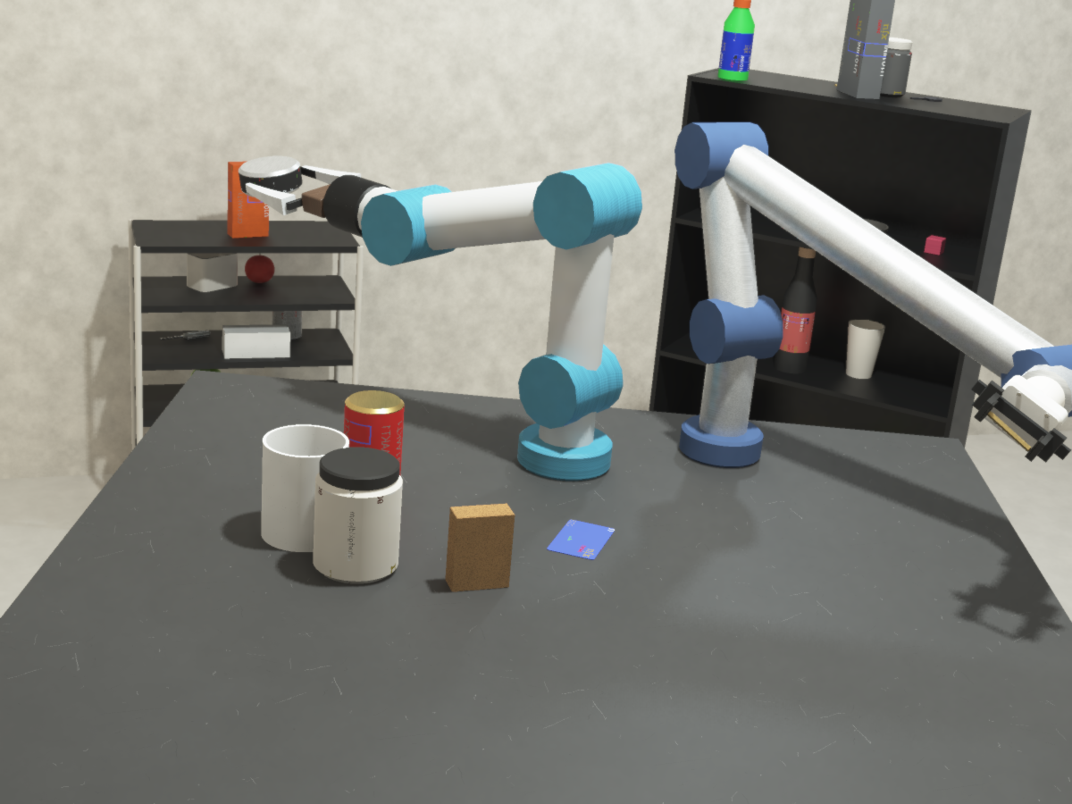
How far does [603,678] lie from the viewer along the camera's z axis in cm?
135.6

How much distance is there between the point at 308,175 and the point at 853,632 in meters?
1.02

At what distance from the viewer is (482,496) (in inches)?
67.51

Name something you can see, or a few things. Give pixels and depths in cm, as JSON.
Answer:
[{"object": "mug", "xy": [293, 482], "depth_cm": 151.6}, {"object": "can", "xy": [272, 173], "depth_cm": 200.0}]

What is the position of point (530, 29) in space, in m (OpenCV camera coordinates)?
(-0.015, -0.960, 3.784)

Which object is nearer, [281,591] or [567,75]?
[281,591]

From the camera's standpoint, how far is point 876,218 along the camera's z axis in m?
2.69

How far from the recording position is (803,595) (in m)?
1.54

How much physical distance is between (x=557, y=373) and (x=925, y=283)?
1.424 ft

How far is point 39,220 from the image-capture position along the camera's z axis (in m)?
3.59

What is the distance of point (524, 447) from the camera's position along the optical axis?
5.867 ft

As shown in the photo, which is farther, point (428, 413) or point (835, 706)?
point (428, 413)

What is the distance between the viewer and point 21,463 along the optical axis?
149.50 inches

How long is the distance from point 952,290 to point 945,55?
8.998 feet

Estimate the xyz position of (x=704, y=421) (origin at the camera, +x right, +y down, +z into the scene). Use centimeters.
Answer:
(21.4, 2.4, 187.0)

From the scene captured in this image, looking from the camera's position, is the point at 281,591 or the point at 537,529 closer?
the point at 281,591

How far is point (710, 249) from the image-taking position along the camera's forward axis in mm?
1822

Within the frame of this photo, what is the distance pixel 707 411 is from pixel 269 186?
2.202ft
